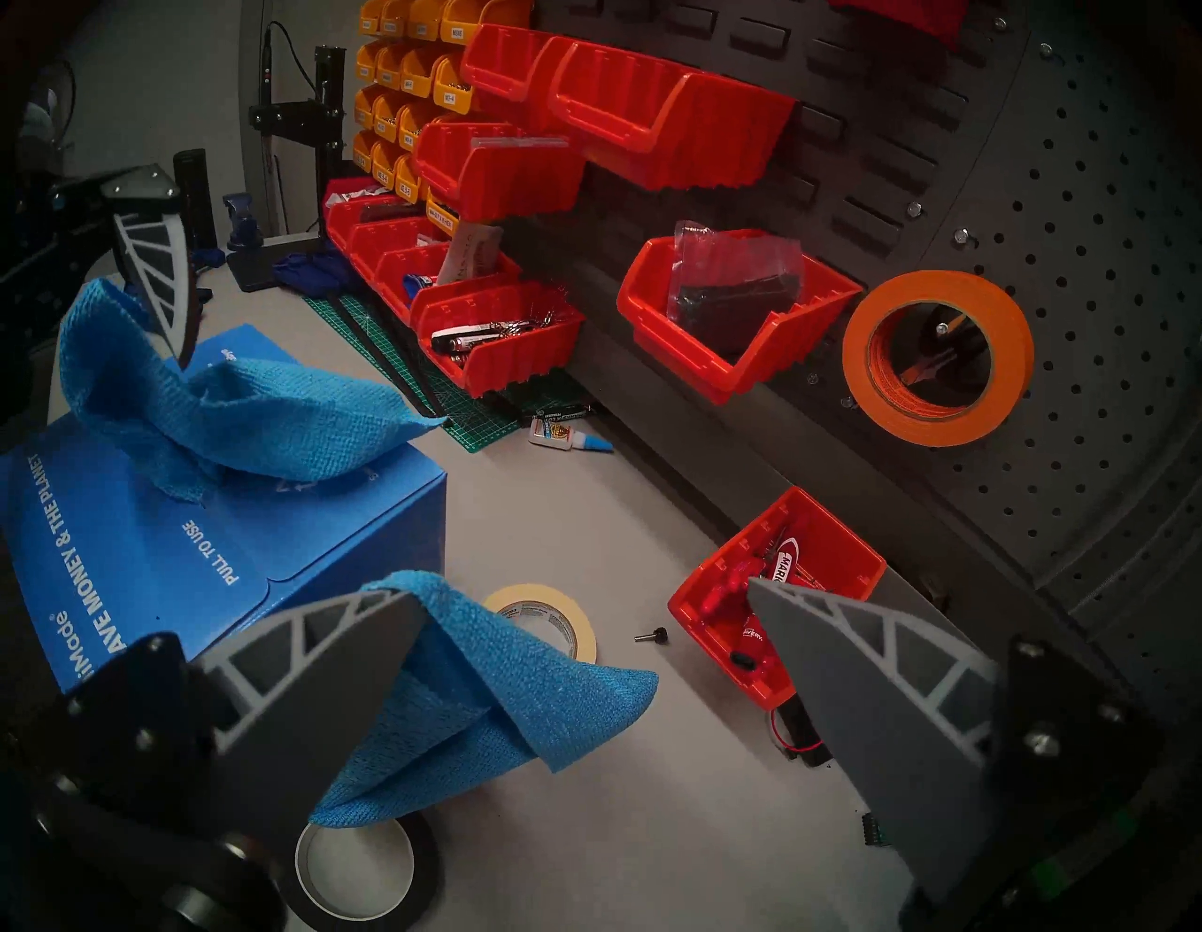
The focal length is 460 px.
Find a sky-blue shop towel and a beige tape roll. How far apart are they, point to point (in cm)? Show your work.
Sky-blue shop towel: at (252, 415), depth ≈ 16.8 cm
Beige tape roll: at (540, 609), depth ≈ 42.1 cm
Gap across the image ≈ 17.8 cm
Depth gap = 42.1 - 16.8 = 25.3 cm
Total distance = √(gap across the image² + depth gap²) = √(17.8² + 25.3²) = 30.9 cm
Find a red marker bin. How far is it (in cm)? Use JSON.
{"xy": [841, 564], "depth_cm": 38.5}
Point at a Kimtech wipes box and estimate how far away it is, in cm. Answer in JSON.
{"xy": [219, 568], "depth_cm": 15.8}
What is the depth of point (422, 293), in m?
0.501
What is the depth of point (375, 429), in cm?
19.4
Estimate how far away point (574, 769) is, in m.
0.344
